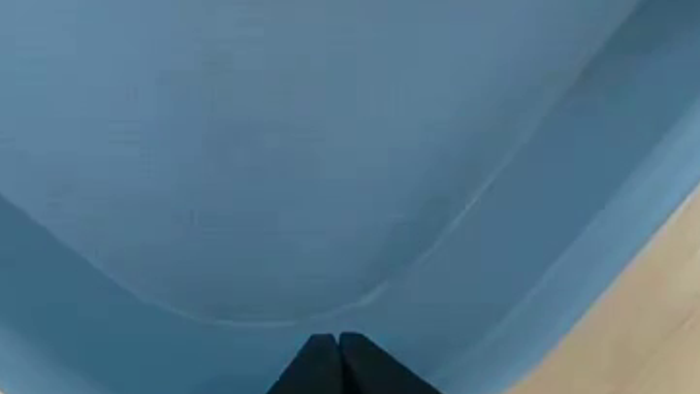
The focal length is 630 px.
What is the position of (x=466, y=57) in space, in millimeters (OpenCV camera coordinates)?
(20, -25, 119)

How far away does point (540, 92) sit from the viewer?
12.3cm

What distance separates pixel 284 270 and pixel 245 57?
1.54 inches

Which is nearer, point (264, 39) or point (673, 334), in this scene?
point (264, 39)

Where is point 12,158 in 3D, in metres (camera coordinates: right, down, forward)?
(-0.060, -0.007, 0.106)

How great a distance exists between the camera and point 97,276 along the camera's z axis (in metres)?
0.109

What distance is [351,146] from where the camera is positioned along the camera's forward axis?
0.116m

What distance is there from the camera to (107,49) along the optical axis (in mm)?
107

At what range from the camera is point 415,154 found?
11.9 cm

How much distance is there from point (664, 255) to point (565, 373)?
0.098ft

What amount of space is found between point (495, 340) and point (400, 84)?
0.048 metres

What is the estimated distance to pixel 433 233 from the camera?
12.2cm

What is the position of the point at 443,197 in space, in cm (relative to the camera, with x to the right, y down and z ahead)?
(1.7, 0.0, 12.1)

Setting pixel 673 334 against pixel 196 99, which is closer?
pixel 196 99

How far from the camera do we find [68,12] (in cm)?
10.5

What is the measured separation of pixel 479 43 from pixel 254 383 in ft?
0.241

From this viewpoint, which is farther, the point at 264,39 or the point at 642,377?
the point at 642,377

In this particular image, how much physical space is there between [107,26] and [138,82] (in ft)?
0.035

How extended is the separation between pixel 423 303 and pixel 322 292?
19mm

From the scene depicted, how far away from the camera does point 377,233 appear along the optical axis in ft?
0.392

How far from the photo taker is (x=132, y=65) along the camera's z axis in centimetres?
10.8
